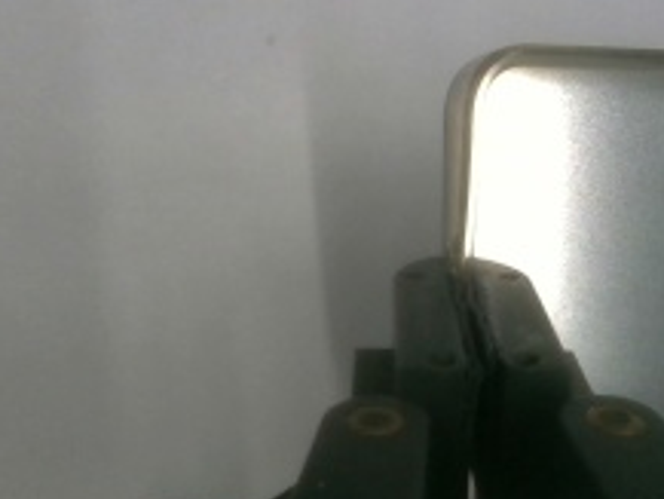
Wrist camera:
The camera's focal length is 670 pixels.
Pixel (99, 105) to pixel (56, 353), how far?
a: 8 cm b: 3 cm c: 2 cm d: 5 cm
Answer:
d
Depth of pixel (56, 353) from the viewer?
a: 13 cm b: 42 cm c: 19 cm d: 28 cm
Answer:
a
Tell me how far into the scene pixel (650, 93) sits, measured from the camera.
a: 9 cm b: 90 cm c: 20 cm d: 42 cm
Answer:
a
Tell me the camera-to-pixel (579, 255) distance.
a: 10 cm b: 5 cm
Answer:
a
